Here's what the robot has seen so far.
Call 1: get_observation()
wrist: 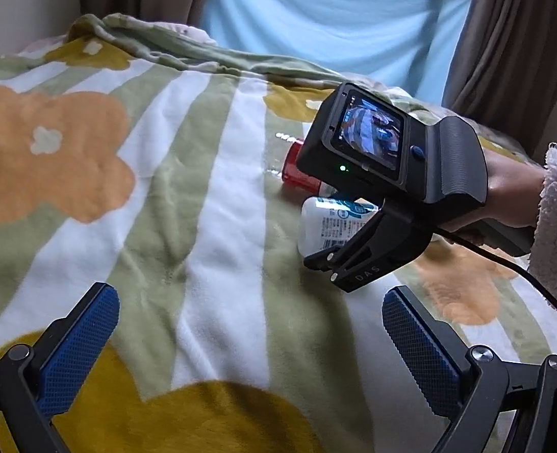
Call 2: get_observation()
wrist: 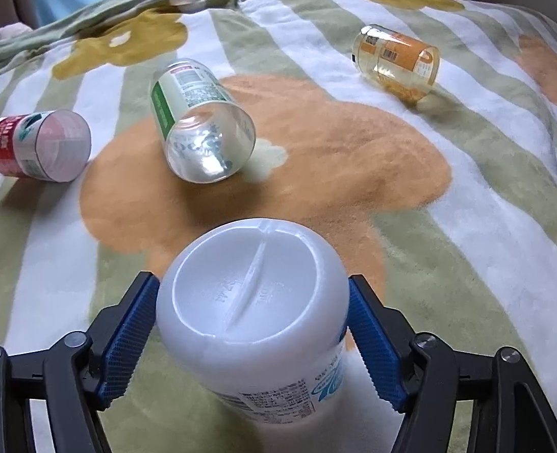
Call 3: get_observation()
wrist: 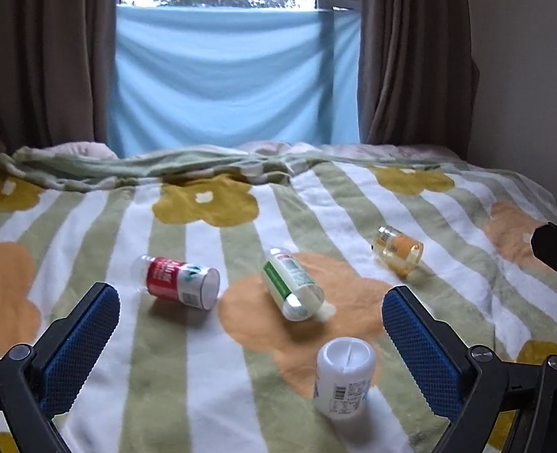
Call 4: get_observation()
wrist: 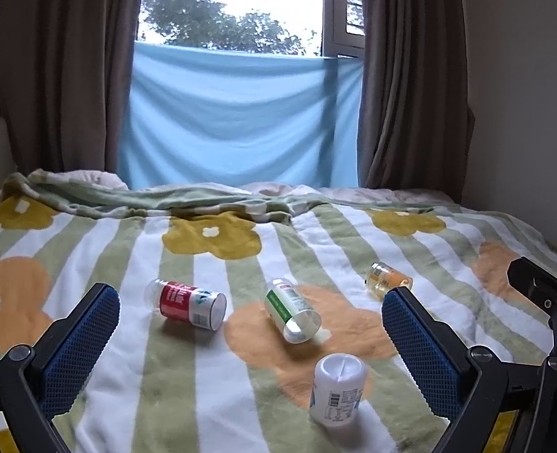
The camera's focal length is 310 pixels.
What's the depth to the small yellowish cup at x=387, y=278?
around 0.556 m
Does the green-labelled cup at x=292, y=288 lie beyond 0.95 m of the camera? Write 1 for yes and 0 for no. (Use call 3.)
0
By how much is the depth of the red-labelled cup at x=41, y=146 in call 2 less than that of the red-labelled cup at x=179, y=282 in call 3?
0.224 m
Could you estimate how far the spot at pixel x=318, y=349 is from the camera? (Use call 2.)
around 0.077 m
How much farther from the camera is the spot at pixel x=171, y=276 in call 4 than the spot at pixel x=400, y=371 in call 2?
0.520 m
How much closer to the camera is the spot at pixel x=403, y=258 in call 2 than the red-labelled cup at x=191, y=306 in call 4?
0.279 m
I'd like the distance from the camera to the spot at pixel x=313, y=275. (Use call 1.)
around 0.296 m
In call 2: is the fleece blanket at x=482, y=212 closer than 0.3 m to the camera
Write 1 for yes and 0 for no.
1
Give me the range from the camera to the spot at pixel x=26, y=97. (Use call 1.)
around 0.307 m
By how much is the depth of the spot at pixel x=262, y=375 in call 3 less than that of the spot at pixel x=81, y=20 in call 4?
0.438 m
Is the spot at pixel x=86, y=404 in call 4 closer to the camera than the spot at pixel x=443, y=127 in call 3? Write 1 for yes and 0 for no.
1
